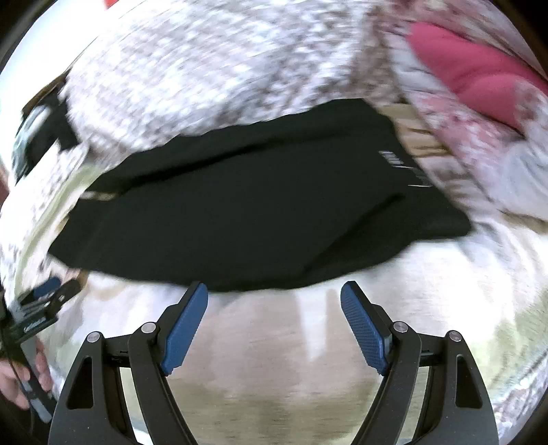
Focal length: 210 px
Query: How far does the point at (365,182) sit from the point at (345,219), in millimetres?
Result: Somewhere around 47 millimetres.
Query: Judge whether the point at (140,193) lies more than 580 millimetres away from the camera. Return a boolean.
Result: False
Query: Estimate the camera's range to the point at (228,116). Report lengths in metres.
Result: Maybe 0.397 metres.
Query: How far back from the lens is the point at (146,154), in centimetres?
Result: About 36.5 centimetres from the camera.
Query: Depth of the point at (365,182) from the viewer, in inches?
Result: It's roughly 6.6 inches from the lens.
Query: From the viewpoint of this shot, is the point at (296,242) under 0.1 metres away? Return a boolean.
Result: False
